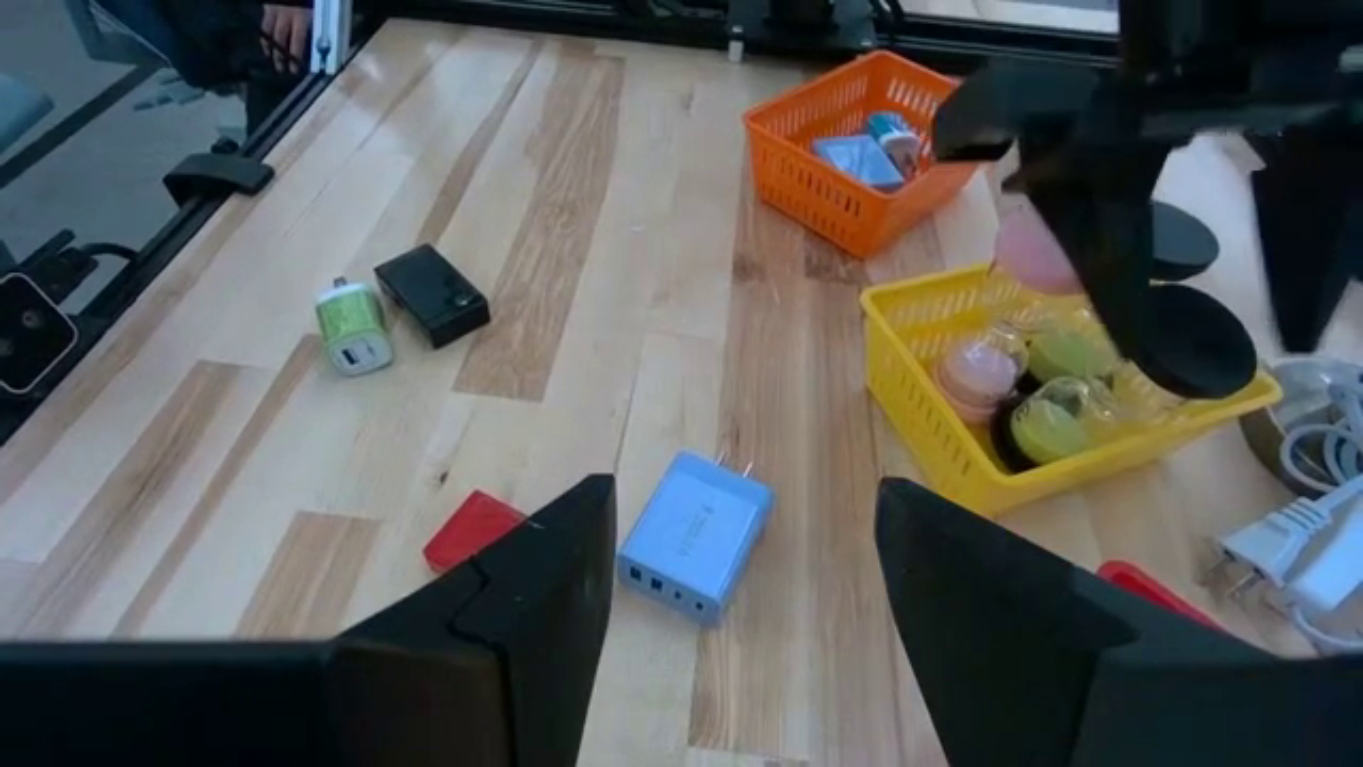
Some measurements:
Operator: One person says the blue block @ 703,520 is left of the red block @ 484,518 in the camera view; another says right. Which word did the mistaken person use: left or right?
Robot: left
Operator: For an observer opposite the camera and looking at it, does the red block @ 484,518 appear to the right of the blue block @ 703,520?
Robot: yes
